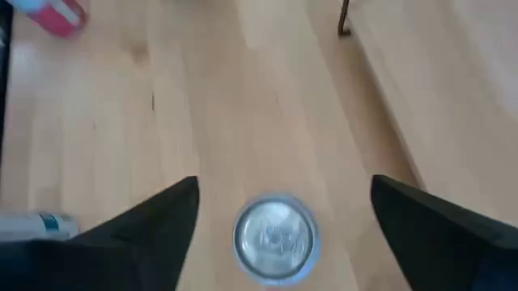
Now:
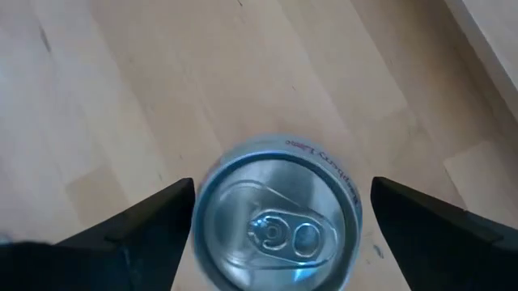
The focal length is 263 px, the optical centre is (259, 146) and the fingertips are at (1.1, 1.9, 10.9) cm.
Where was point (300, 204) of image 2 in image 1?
[289, 228]
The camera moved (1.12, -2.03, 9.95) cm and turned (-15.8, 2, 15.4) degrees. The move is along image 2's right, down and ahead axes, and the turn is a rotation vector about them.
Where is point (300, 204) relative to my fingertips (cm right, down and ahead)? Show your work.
Same point in image 1: (289, 228)
Lens distortion: small
Without the rotation = (289, 228) rotated by (15.8, -2, -15.4) degrees = (289, 145)
Disparity in y = 145 - 204 = -59 px
Pixels from centre = 145 - 146 = -1 px
Depth = (focal length * move down - pixels from centre * move ahead) / disparity = (263 * (-2.03) - (-1) * 9.95) / (-59) = (-533.89 - (-9.95)) / (-59) = -523.94 / (-59) = 8.9 cm
Right of the camera = (x - centre x) * depth / focal length = (300 - 259) * 8.9 / 263 = 1.4 cm
Down from the camera = (y - centre y) * depth / focal length = (204 - 146) * 8.9 / 263 = 2.0 cm
From the fingertips = (right, down, depth) - fingertips = (1.4, 2.0, 8.9) - (1.1, 1.9, 10.9) = (0.3, 0.1, -2.0) cm
Between the fingers? yes
